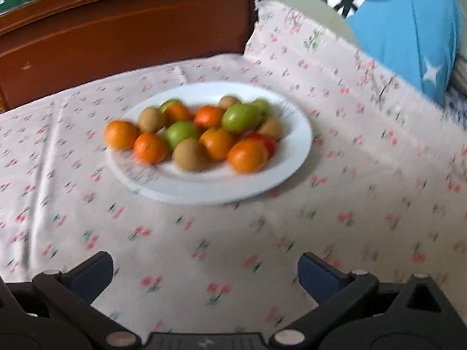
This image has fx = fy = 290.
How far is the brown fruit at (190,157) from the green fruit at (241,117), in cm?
About 6.0 cm apart.
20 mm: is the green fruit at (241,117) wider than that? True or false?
true
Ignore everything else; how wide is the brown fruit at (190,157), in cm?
I'd estimate 3.0 cm.
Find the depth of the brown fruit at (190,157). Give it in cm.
I'd estimate 23.9 cm.
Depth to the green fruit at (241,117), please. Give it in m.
Close to 0.250 m.
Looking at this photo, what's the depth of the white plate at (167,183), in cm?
About 23.7 cm.
